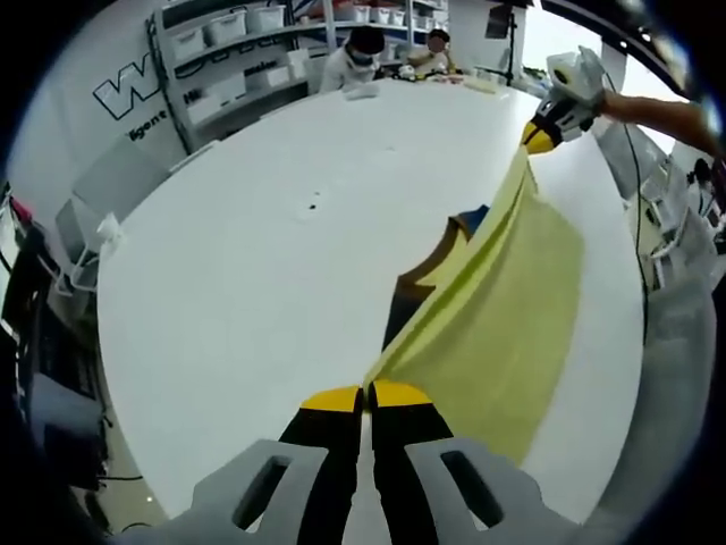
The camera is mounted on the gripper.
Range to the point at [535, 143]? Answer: 23 centimeters.
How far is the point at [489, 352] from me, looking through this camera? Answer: The camera is 20 centimeters from the point at [489, 352].
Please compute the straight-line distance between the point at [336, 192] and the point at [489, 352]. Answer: That's roughly 31 centimeters.
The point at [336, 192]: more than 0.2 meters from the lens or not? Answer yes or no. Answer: Yes
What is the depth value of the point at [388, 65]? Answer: Maybe 216 centimeters.
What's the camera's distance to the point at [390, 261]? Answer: The camera is 28 centimeters from the point at [390, 261].
